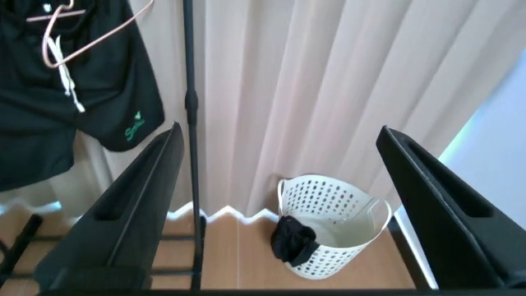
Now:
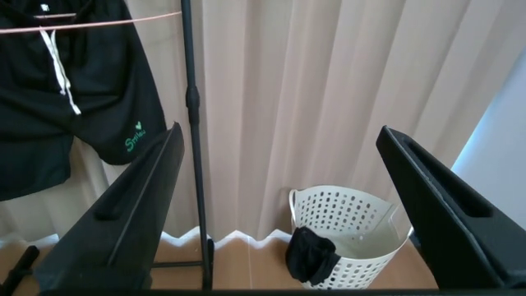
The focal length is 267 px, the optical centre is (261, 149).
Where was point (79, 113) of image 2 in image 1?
[83, 110]
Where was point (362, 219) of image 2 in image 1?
[344, 207]
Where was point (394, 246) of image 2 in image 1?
[370, 236]
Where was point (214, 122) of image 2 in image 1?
[211, 114]
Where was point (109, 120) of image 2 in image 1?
[110, 113]
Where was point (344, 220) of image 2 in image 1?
[328, 206]
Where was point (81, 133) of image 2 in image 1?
[85, 127]
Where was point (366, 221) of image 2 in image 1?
[348, 209]
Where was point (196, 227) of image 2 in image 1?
[190, 203]
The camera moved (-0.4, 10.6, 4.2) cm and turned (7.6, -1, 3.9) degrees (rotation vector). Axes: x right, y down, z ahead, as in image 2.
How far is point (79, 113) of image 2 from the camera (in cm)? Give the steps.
Same point in image 1: (83, 110)
Lens distortion: small
With the camera's turn undone = (83, 110) rotated by (-7.6, 1, -3.9) degrees = (90, 158)
Parallax in y = 158 - 113 = 45 px
Pixels from centre = 158 - 149 = 9 px
Depth = (focal length * move down - pixels from centre * move ahead) / parallax = (267 * 10.6 - 9 * 4.2) / 45 = (2830.2 - 37.8) / 45 = 2792.4 / 45 = 62.1 cm
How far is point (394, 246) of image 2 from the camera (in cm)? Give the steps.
Same point in image 1: (370, 236)
Lens distortion: small
With the camera's turn undone = (370, 236) rotated by (-7.6, 1, -3.9) degrees = (389, 270)
Parallax in y = 270 - 246 = 24 px
Pixels from centre = 270 - 149 = 121 px
Depth = (focal length * move down - pixels from centre * move ahead) / parallax = (267 * 10.6 - 121 * 4.2) / 24 = (2830.2 - 508.2) / 24 = 2322 / 24 = 96.8 cm
